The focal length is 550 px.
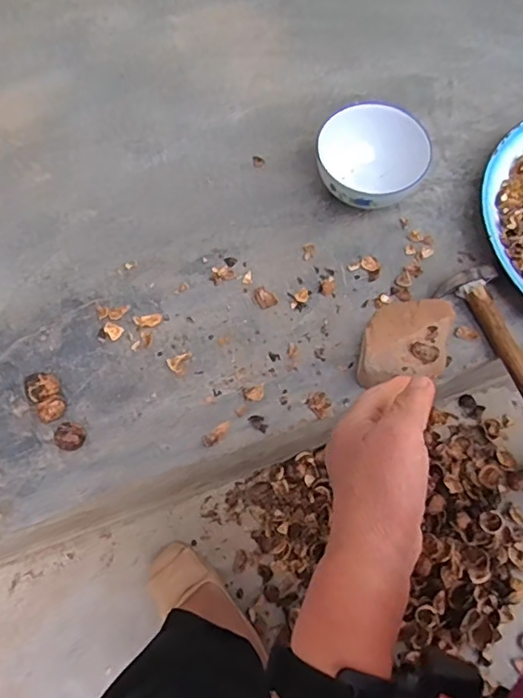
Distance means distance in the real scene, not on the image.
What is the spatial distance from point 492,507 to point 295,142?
590mm

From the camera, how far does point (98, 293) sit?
2.273ft

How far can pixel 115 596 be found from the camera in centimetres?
75.0

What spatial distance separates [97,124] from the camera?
795mm

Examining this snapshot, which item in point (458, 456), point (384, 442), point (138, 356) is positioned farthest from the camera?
point (458, 456)

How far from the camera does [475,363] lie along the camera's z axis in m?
0.663

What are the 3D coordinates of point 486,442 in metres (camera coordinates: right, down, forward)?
(0.338, 0.141, 0.829)

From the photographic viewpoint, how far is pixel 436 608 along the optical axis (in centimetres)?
73.1

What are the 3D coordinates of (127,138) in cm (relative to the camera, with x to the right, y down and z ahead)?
(-19.0, -29.9, 78.3)

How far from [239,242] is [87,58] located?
0.417m

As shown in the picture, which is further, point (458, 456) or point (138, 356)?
point (458, 456)

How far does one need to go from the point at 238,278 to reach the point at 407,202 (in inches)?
9.93

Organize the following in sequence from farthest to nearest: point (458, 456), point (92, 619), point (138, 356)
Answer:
point (458, 456)
point (92, 619)
point (138, 356)

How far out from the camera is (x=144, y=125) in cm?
79.0

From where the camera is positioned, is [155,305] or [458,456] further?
[458,456]

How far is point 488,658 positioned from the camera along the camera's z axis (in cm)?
72.7

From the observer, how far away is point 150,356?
26.05 inches

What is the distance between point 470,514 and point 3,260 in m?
0.719

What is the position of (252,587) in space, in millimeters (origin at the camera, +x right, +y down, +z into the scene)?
(-13, 325, 751)

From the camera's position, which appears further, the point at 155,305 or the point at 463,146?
the point at 463,146

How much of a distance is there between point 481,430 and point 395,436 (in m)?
0.602

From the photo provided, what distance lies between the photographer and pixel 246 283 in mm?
695

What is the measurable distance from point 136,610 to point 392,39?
92.0 cm
